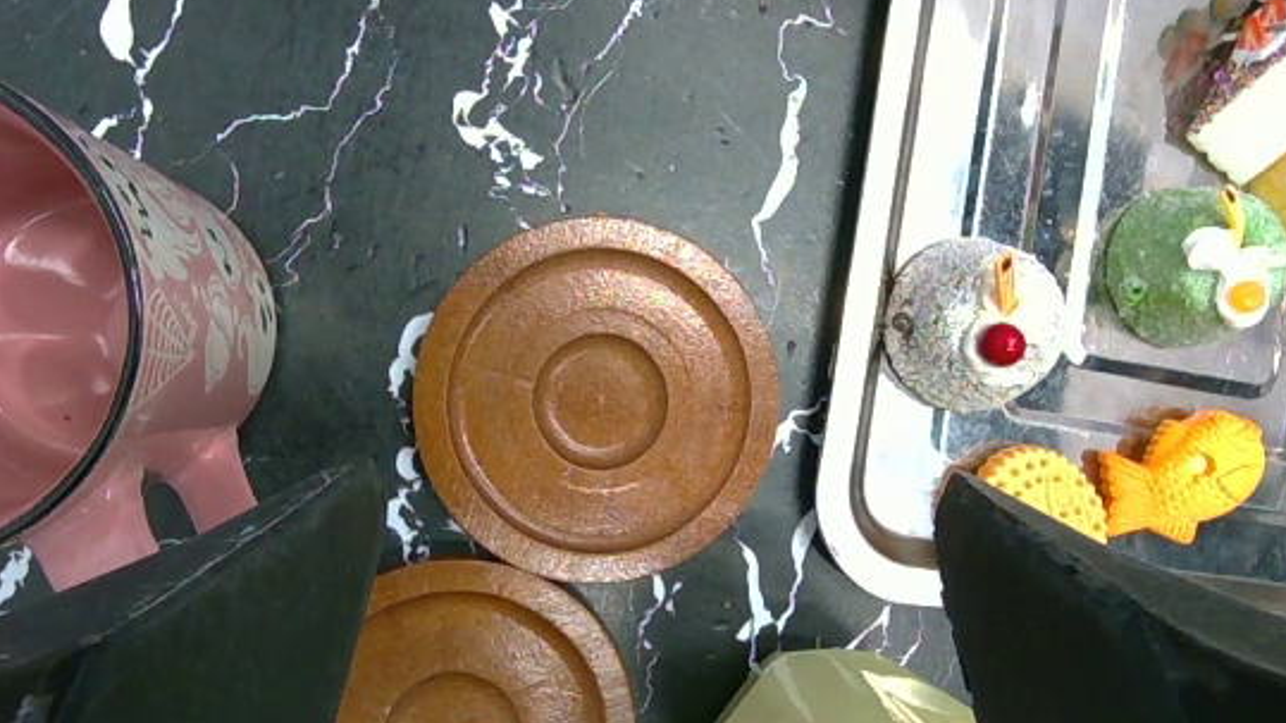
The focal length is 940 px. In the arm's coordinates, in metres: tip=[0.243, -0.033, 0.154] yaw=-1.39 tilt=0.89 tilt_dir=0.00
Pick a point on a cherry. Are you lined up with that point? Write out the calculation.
Cherry: pixel (1003, 344)
Going straight down, the gripper lands at: (564, 432)
Error right in the picture ≈ 0.123 m
Error up in the picture ≈ 0.026 m
Picture right, in the arm's axes = (cos(yaw), sin(yaw)) = (cos(-1.39), sin(-1.39)) = (0.180, -0.984)
Picture up, in the arm's axes = (-sin(yaw), cos(yaw)) = (0.984, 0.180)
Move = error right × picture right + error up × picture up = 0.123 × (0.180, -0.984) + 0.026 × (0.984, 0.180) = (0.048, -0.116) m
Target = tip + move = (0.243, -0.033) + (0.048, -0.116) = (0.291, -0.149) m
Length of the move = √(0.048² + (-0.116)²) = 0.126 m
Lined up (within 0.02 m)? 0.126 ≥ 0.02, so no
